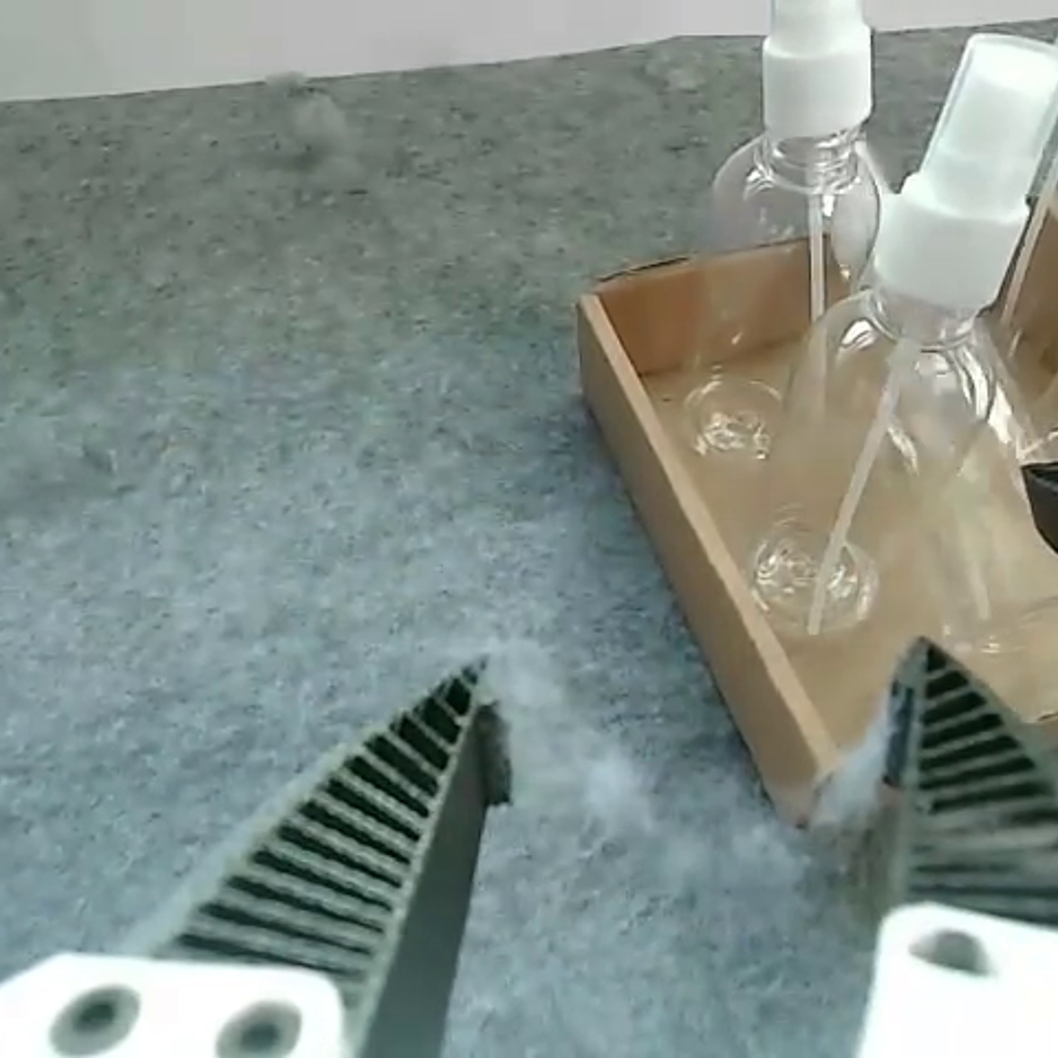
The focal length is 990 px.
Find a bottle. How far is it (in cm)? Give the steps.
Position in the image: (891, 380)
Edge pixels: (841, 302), (993, 378)
Size in the image = √((993 − 841)² + (378 − 302)²) = 170 px
Actual size ≈ 3.5 cm
Depth = focal length × actual size ÷ size in the image = 990 × 3.5 ÷ 170 = 20.4 cm
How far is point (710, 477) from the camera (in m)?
0.293
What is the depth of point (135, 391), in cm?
31.3
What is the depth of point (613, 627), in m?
0.266
